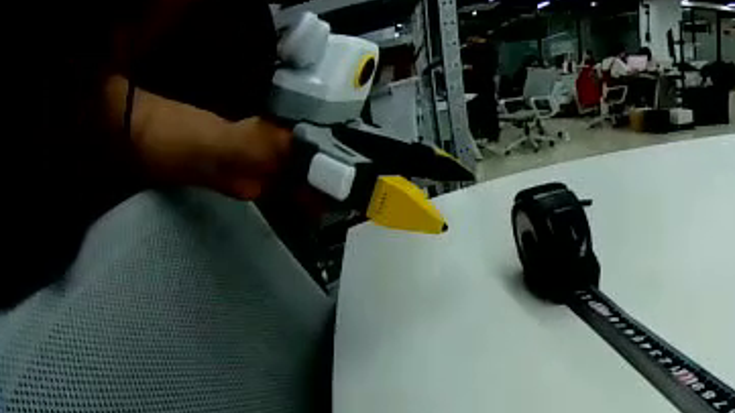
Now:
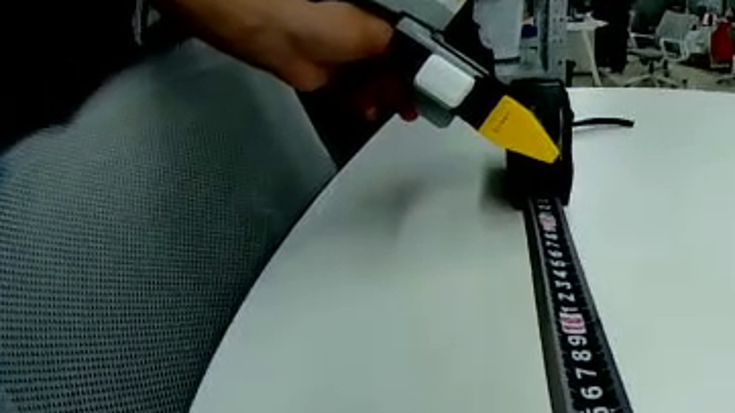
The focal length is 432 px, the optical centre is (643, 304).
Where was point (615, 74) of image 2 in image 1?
[492, 143]
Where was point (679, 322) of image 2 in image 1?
out of view
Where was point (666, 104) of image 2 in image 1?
[598, 173]
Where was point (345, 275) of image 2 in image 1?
[436, 397]
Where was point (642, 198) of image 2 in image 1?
[644, 267]
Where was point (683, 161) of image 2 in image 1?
[651, 226]
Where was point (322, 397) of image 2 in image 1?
out of view
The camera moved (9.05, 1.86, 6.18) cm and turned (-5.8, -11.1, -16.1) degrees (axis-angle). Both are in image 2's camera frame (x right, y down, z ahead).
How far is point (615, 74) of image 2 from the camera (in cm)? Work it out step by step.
In image 1: (492, 143)
Lens distortion: too large to triangulate
Depth ~ 397.1 cm
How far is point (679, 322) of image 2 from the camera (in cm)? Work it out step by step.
In image 1: out of view, so can't triangulate
Depth ~ 20.9 cm
